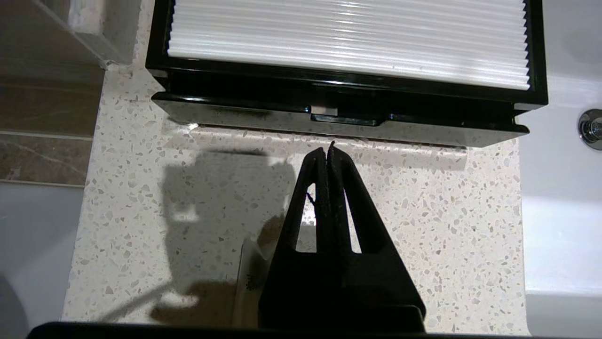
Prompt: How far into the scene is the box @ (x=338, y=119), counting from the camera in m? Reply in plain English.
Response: From where the picture was taken, the box @ (x=338, y=119) is about 0.182 m away.

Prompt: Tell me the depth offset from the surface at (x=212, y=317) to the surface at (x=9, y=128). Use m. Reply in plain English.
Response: How much farther the surface at (x=9, y=128) is than the surface at (x=212, y=317) from the camera: 0.248 m.

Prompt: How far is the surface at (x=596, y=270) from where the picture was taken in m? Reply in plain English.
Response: The depth of the surface at (x=596, y=270) is 0.357 m.

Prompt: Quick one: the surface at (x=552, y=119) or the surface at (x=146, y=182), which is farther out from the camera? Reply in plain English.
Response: Checking the surface at (x=146, y=182) against the surface at (x=552, y=119), the farther from the camera turns out to be the surface at (x=552, y=119).

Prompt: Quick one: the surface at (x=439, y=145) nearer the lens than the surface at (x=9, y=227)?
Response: yes

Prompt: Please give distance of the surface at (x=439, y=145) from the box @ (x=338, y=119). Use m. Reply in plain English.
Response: From the surface at (x=439, y=145) to the box @ (x=338, y=119) it is 0.096 m.

